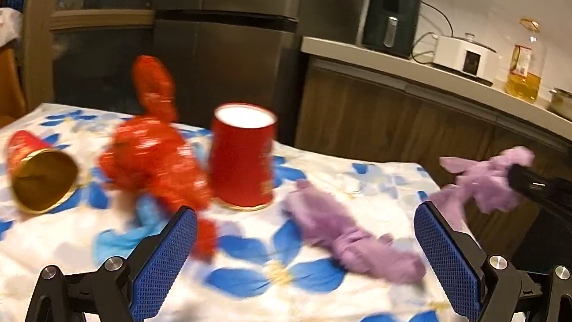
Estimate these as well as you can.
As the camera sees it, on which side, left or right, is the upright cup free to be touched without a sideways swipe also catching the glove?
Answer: left
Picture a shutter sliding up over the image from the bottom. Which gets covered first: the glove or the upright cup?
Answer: the glove
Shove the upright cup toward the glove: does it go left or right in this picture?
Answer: right
